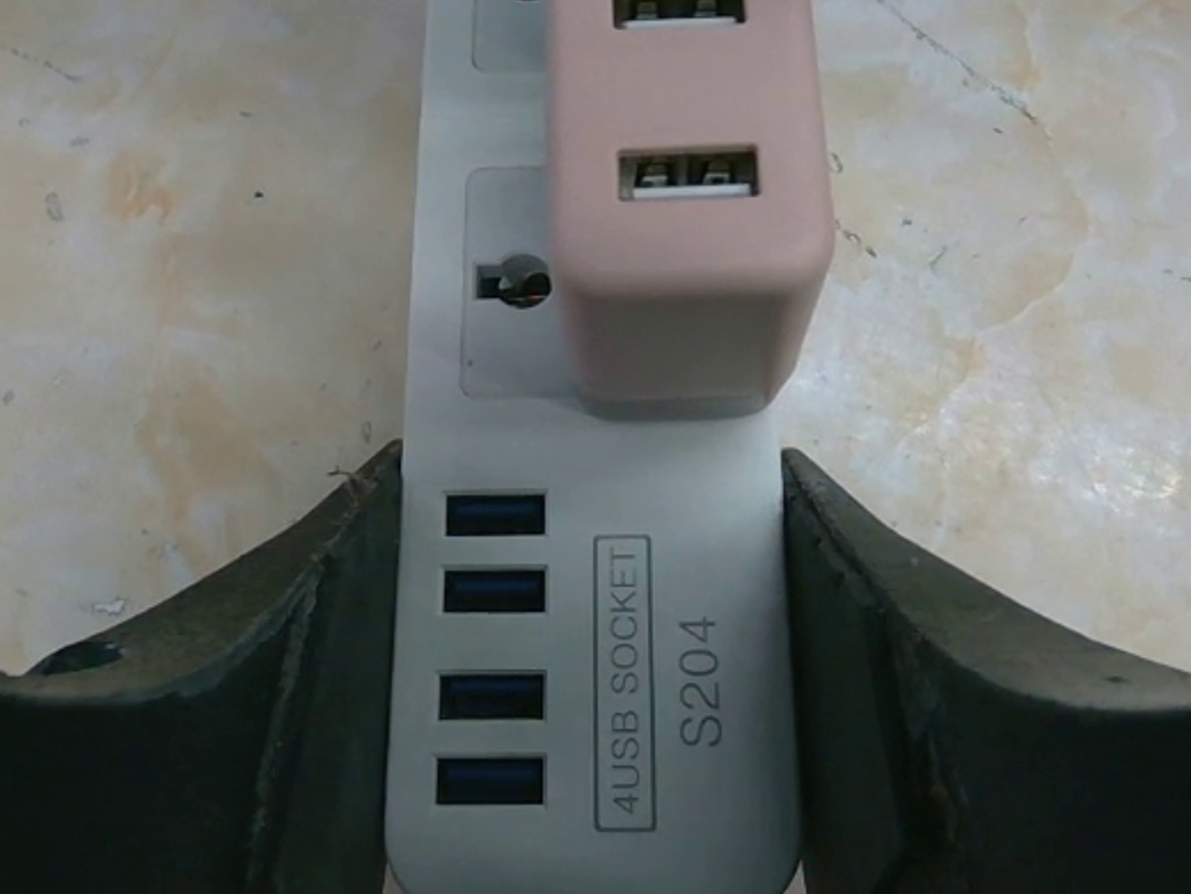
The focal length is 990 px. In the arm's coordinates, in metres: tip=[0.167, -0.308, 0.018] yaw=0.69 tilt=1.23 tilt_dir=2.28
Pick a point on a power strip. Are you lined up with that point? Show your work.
Power strip: at (594, 757)
Spot straight below the gripper: (595, 472)
Gap right in the image ≈ 0.002 m
Gap up in the image ≈ -0.039 m
Image right, in the arm's axes = (cos(yaw), sin(yaw)) = (cos(0.69), sin(0.69)) = (0.771, 0.637)
Image up, in the arm's axes = (-sin(yaw), cos(yaw)) = (-0.637, 0.771)
Move = gap right · image right + gap up · image up = 0.002 · (0.771, 0.637) + (-0.039) · (-0.637, 0.771) = (0.026, -0.029) m
Target = tip + move = (0.167, -0.308) + (0.026, -0.029) = (0.193, -0.337) m
Length of the move = √(0.026² + (-0.029)²) = 0.039 m
Lined up (within 0.02 m)? 0.039 ≥ 0.02, so no
